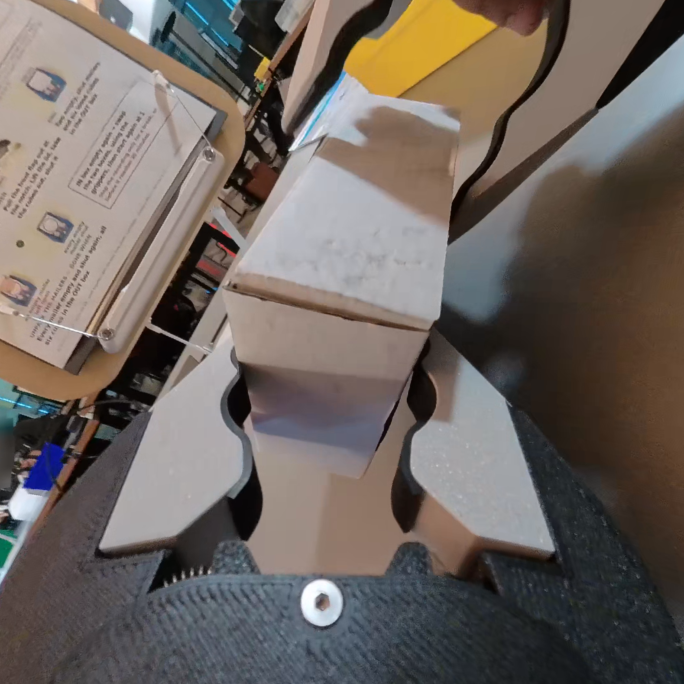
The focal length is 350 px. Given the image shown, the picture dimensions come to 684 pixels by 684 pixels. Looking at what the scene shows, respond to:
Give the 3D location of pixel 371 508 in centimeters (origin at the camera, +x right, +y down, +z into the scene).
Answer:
(1.6, 9.1, 18.2)

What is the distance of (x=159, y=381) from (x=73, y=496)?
13.168ft

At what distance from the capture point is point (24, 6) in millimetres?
329

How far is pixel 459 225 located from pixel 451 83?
292mm

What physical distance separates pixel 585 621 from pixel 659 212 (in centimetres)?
16.7

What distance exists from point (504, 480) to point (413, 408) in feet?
0.138

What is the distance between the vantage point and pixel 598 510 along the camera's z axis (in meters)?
0.067

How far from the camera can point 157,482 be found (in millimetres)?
69

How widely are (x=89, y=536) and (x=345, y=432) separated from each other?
3.19 inches

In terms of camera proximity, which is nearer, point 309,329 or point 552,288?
point 309,329

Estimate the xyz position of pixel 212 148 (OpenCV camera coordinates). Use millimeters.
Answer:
(-120, -176, 332)

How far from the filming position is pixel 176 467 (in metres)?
0.072

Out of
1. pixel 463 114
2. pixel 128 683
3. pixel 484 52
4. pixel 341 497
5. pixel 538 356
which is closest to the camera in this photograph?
pixel 128 683

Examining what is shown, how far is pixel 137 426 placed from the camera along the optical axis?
8.3 centimetres

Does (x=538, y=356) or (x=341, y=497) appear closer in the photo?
(x=538, y=356)

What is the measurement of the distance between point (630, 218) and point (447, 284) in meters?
0.088

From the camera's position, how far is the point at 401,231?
10.3cm

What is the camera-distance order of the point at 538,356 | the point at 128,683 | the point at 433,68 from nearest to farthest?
1. the point at 128,683
2. the point at 538,356
3. the point at 433,68

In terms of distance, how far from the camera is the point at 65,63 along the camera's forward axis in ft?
1.070

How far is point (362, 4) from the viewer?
119 millimetres

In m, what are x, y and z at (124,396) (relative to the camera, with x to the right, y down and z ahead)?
(-1.128, 0.294, 1.753)

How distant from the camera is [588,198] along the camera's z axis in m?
0.180

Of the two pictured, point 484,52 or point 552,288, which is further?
point 484,52
